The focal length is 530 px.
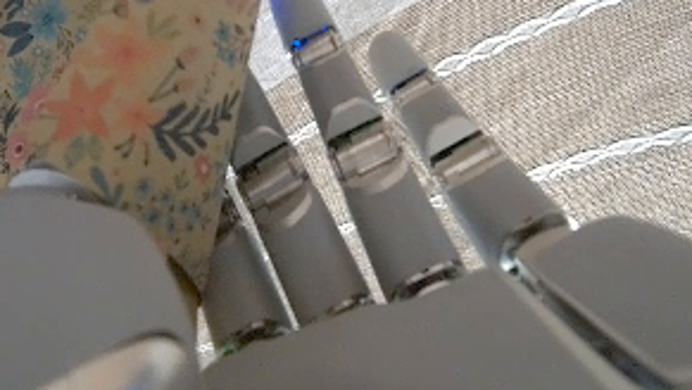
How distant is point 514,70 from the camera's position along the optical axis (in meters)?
0.433

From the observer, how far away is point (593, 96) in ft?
1.397

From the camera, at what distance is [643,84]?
41.1 centimetres

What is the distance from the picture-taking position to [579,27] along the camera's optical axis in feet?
1.330

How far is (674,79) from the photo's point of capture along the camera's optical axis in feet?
1.326

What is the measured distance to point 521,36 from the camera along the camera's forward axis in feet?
1.378

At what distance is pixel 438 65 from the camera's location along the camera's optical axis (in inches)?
17.70

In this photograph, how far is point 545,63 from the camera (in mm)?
425

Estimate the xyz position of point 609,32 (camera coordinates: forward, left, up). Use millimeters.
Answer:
(401, -182, 107)

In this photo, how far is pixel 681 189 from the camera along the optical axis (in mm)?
440
